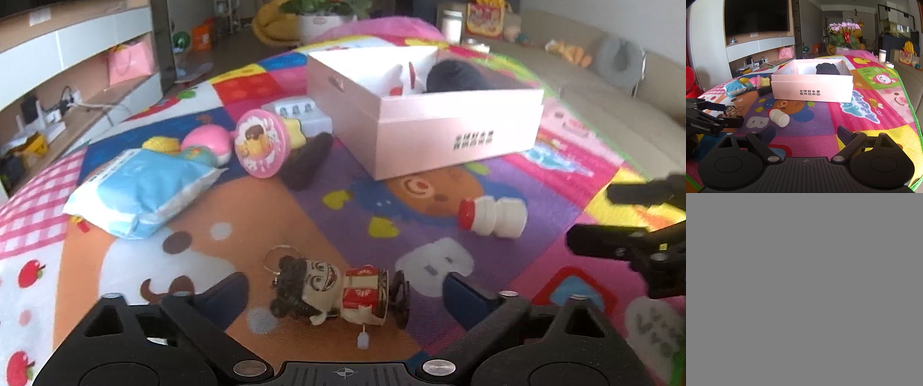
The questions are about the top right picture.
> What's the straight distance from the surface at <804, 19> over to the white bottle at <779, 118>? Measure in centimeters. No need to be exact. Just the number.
396
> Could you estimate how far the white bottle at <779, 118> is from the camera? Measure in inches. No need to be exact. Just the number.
7
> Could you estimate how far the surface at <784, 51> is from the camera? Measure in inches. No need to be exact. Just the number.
86
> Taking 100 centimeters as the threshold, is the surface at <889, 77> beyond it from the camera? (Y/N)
N
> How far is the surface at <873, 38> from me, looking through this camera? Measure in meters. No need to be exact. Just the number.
3.80
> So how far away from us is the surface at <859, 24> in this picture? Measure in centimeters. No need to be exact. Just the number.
394
